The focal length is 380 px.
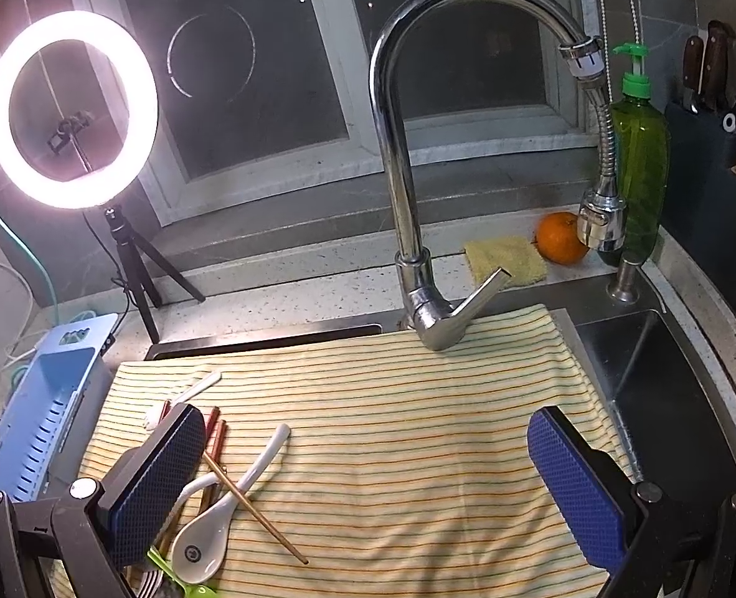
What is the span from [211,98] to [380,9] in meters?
0.29

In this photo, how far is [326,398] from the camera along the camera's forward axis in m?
0.34

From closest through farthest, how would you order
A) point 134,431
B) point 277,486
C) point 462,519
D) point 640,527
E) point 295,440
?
point 640,527 < point 462,519 < point 277,486 < point 295,440 < point 134,431

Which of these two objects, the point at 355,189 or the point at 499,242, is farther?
the point at 355,189

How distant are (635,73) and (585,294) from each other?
27.4 cm

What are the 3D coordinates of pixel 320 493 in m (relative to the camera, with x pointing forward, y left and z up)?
(0.273, 0.037, -0.152)

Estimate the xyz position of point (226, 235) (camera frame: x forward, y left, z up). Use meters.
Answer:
(0.537, 0.209, 0.093)

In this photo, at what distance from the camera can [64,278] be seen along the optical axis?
22.39 inches

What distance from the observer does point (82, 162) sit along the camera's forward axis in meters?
0.38

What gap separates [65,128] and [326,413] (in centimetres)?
51.5

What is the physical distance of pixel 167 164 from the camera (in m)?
0.57

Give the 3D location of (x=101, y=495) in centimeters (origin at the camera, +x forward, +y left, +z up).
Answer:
(6.3, 6.0, -4.4)

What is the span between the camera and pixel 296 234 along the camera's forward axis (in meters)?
0.52

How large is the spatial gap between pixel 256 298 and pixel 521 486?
43.4cm

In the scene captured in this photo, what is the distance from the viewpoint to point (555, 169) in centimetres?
49.0

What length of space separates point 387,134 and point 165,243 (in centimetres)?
46.0

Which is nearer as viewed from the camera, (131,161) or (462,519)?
(462,519)

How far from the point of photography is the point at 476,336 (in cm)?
35.8

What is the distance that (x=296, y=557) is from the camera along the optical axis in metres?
0.23

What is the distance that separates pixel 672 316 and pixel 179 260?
2.256ft

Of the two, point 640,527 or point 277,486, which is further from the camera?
point 277,486

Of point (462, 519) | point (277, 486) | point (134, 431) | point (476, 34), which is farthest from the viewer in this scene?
point (476, 34)

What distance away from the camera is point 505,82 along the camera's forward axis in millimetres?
521
